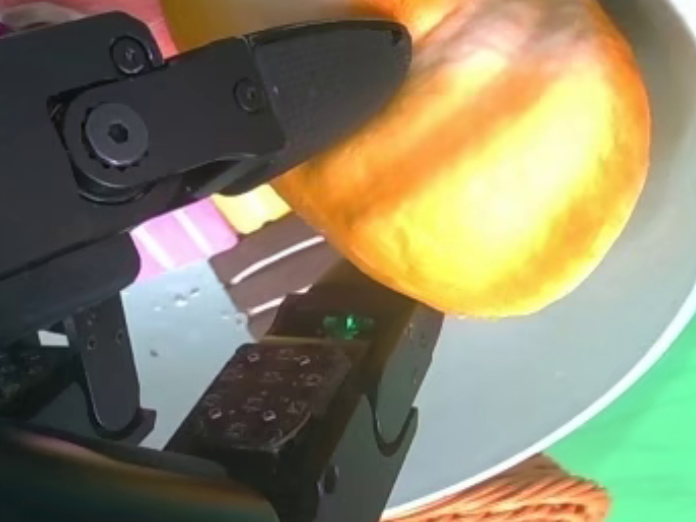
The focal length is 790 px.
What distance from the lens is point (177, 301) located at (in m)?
0.247

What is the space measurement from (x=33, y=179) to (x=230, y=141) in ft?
0.076

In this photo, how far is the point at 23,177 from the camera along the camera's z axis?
7.6 centimetres

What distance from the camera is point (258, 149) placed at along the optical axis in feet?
0.308

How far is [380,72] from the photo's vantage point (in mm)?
113

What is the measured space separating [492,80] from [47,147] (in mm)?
67

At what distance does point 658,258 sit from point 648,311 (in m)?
0.012

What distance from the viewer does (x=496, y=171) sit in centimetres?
11.8

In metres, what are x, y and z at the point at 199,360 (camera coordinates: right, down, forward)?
(-0.048, 0.032, 0.251)

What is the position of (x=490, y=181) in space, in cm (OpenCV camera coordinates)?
(2.1, -1.1, 11.8)

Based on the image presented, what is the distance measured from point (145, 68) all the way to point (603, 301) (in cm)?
13.6

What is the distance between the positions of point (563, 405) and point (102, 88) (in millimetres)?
151

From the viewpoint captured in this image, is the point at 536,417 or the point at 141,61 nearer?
the point at 141,61

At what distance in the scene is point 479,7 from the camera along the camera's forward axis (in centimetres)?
12.4

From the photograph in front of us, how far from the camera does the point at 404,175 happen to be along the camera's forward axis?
120mm

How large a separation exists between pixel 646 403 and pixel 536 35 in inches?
13.00

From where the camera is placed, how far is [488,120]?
118 millimetres

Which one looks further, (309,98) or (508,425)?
(508,425)

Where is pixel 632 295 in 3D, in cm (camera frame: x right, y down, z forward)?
(6.4, 0.8, 18.3)

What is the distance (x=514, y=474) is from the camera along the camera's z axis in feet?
0.912
